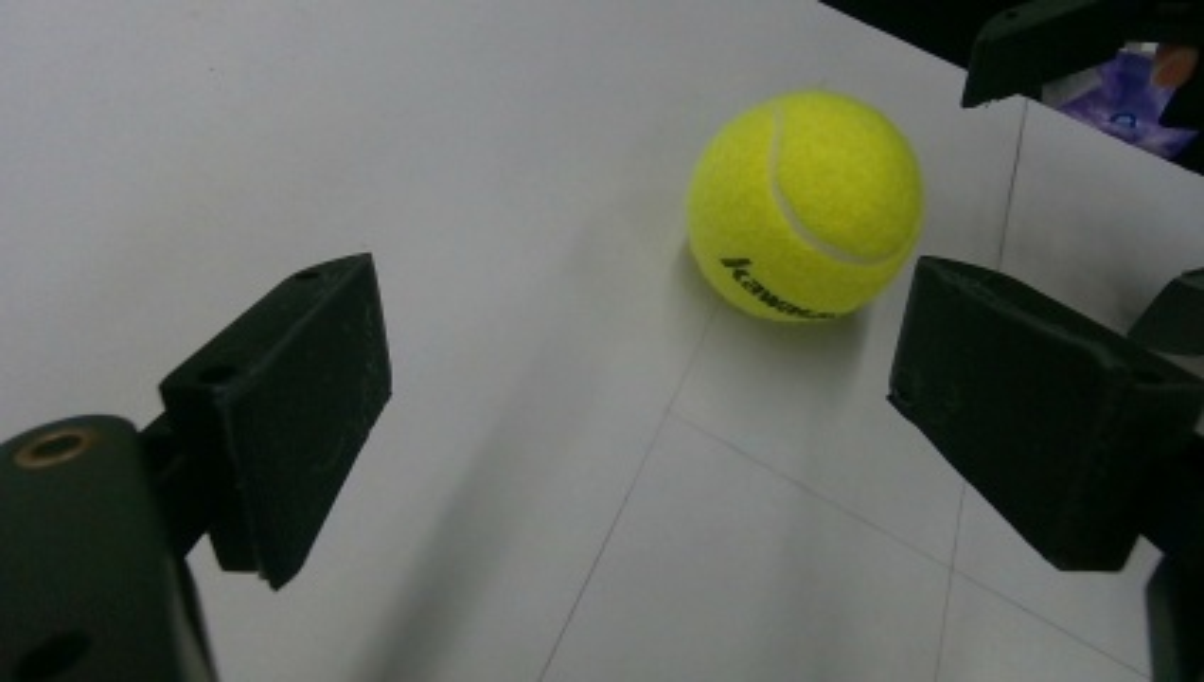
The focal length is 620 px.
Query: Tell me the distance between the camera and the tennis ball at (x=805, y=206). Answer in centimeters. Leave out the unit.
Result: 15.5
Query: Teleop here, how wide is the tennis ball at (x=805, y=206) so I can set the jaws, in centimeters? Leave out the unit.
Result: 6.2
